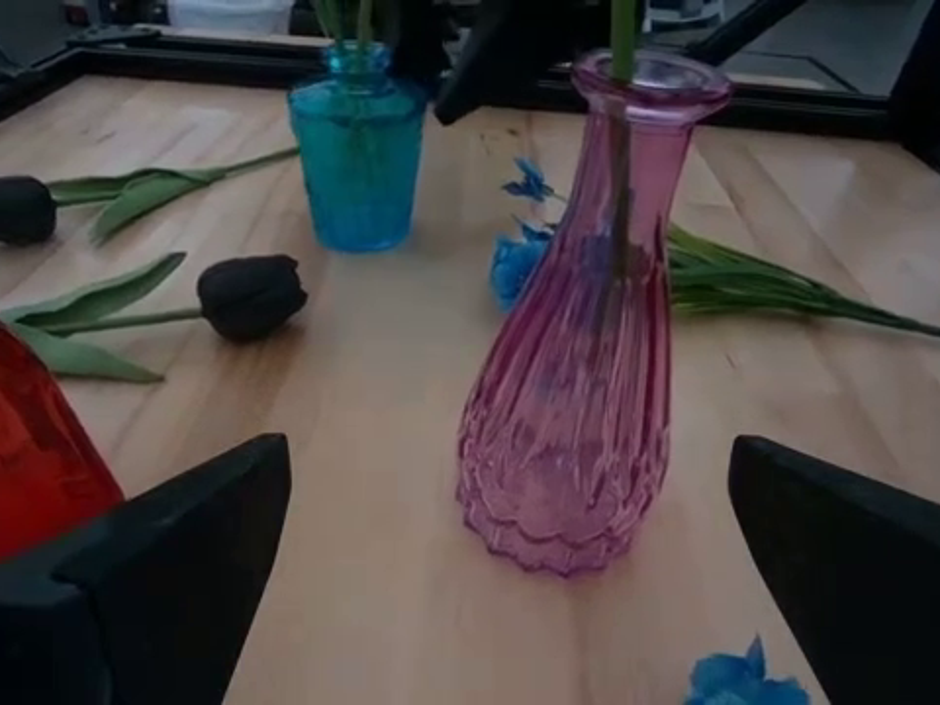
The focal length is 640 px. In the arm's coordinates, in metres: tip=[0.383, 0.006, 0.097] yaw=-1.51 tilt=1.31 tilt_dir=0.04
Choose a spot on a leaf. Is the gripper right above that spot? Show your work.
Leaf: pixel (93, 302)
Where the gripper would land: below the image
Gap right in the image ≈ -0.169 m
Gap up in the image ≈ 0.159 m
Image right, in the arm's axes = (cos(yaw), sin(yaw)) = (cos(-1.51), sin(-1.51)) = (0.061, -0.998)
Image up, in the arm's axes = (-sin(yaw), cos(yaw)) = (0.998, 0.061)
Move = gap right × image right + gap up × image up = -0.169 × (0.061, -0.998) + 0.159 × (0.998, 0.061) = (0.148, 0.178) m
Target = tip + move = (0.383, 0.006) + (0.148, 0.178) = (0.531, 0.184) m
Distance to move = √(0.148² + 0.178²) = 0.231 m
Lined up (within 0.02 m)? 0.231 ≥ 0.02, so no
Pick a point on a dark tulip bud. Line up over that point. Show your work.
Dark tulip bud: pixel (253, 294)
Where the gripper would land: below the image
Gap right in the image ≈ -0.097 m
Gap up in the image ≈ 0.155 m
Image right, in the arm's axes = (cos(yaw), sin(yaw)) = (cos(-1.51), sin(-1.51)) = (0.061, -0.998)
Image up, in the arm's axes = (-sin(yaw), cos(yaw)) = (0.998, 0.061)
Move = gap right × image right + gap up × image up = -0.097 × (0.061, -0.998) + 0.155 × (0.998, 0.061) = (0.149, 0.106) m
Target = tip + move = (0.383, 0.006) + (0.149, 0.106) = (0.532, 0.112) m
Distance to move = √(0.149² + 0.106²) = 0.183 m
Lined up already (within 0.02 m)? 0.183 ≥ 0.02, so no
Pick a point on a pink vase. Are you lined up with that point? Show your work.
Pink vase: pixel (566, 410)
Where the gripper would land: below the image
Gap right in the image ≈ 0.019 m
Gap up in the image ≈ 0.055 m
Image right, in the arm's axes = (cos(yaw), sin(yaw)) = (cos(-1.51), sin(-1.51)) = (0.061, -0.998)
Image up, in the arm's axes = (-sin(yaw), cos(yaw)) = (0.998, 0.061)
Move = gap right × image right + gap up × image up = 0.019 × (0.061, -0.998) + 0.055 × (0.998, 0.061) = (0.056, -0.016) m
Target = tip + move = (0.383, 0.006) + (0.056, -0.016) = (0.439, -0.010) m
Distance to move = √(0.056² + (-0.016)²) = 0.058 m
Lined up (within 0.02 m)? 0.058 ≥ 0.02, so no
